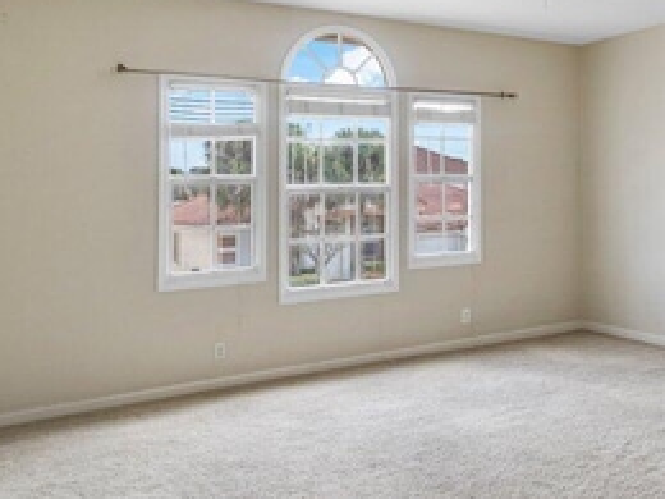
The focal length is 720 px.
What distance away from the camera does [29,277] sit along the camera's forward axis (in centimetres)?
474

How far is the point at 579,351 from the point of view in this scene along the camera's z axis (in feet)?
18.6

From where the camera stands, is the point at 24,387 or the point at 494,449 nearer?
the point at 494,449

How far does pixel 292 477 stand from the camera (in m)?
3.61

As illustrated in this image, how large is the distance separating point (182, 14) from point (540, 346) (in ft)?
12.3

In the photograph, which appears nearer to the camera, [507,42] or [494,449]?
[494,449]

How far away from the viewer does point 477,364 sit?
547cm

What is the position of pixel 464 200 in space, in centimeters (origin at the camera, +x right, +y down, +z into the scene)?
(116, -42, 611)

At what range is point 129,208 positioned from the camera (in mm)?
4934

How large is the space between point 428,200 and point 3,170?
299 cm

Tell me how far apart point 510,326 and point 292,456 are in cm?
301

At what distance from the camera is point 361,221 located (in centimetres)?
569

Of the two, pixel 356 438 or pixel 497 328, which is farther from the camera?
pixel 497 328

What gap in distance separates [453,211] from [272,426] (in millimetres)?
2551

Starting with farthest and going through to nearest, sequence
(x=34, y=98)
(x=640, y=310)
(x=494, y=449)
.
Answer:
(x=640, y=310)
(x=34, y=98)
(x=494, y=449)

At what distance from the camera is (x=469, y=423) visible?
13.8ft

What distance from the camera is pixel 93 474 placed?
3.84 metres

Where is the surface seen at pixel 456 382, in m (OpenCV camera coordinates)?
(0.89, 0.91, 5.04)

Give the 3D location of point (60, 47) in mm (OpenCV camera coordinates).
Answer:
(-1621, -1259, 4705)

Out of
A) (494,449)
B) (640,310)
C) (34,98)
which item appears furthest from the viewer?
(640,310)

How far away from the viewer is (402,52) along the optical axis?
5.65 m

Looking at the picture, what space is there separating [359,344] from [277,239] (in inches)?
41.4

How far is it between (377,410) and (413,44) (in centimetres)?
288
